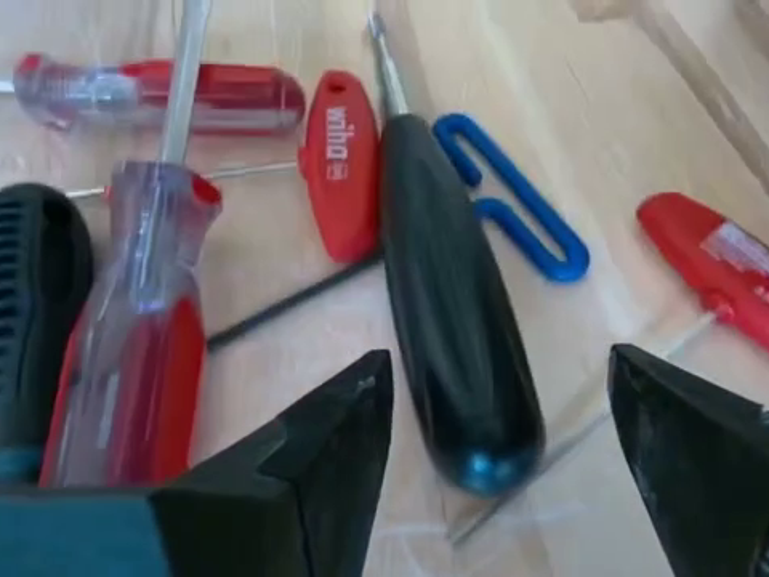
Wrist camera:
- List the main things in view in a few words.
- screwdrivers, red-handled hex tools, black-handled tool, bent blue object, gripper fingers
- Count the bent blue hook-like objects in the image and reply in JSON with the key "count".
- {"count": 1}
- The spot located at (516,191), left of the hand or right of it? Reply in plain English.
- For the spot located at (516,191), it's right.
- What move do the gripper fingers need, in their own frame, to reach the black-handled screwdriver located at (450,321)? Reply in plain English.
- Estimate: 1.0 cm to the left, 0.6 cm up and 1.2 cm forward.
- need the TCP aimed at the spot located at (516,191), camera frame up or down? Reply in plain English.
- It's up.
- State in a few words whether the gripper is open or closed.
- The gripper is open
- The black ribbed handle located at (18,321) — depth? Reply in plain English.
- It's roughly 12.7 cm from the lens.
